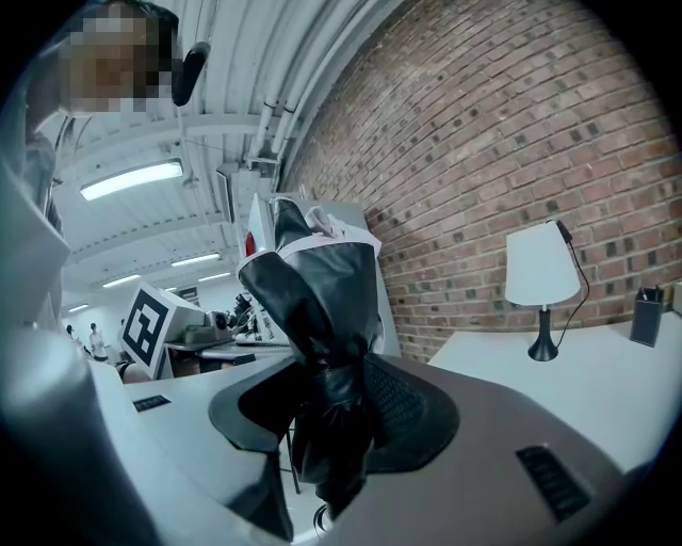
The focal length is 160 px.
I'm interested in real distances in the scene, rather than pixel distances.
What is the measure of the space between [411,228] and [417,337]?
0.579 meters

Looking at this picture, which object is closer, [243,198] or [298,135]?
[298,135]

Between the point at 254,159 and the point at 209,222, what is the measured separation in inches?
68.17

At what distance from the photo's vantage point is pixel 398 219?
76.4 centimetres

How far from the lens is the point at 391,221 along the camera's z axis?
2.613ft

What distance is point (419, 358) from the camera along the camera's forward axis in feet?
2.653

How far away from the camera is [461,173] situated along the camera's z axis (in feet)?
1.530

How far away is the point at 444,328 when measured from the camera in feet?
2.174

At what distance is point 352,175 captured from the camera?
943 millimetres

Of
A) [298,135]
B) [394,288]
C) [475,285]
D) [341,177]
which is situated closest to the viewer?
[475,285]

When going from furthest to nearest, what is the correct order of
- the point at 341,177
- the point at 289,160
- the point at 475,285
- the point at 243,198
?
the point at 243,198 > the point at 289,160 > the point at 341,177 > the point at 475,285

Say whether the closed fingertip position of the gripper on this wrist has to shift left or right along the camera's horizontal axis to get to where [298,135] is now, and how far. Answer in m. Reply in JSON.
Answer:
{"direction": "left", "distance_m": 0.384}

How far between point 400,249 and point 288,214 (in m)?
0.779

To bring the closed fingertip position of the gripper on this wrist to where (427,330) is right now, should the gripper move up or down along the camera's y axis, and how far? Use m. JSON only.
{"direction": "down", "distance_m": 0.239}

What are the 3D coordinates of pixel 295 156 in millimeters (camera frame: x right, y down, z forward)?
(-458, -1285, 1521)

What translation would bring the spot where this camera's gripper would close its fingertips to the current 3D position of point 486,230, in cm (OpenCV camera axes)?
(54.8, -20.6, 34.8)

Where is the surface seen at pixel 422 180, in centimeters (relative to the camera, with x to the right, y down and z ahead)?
(37.4, -40.7, 60.7)

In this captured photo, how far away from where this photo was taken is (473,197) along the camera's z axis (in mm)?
461

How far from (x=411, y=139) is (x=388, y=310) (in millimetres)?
855

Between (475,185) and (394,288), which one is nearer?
(475,185)

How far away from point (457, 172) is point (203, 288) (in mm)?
4852

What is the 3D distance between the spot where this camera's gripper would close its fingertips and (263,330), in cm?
104.5

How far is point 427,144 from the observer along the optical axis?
0.530 meters

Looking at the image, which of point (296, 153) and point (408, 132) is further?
point (296, 153)

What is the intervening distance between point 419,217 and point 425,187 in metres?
0.135

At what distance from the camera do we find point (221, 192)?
1736 mm

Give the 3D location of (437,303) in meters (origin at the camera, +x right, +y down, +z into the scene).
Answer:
(0.467, 0.142, 0.679)
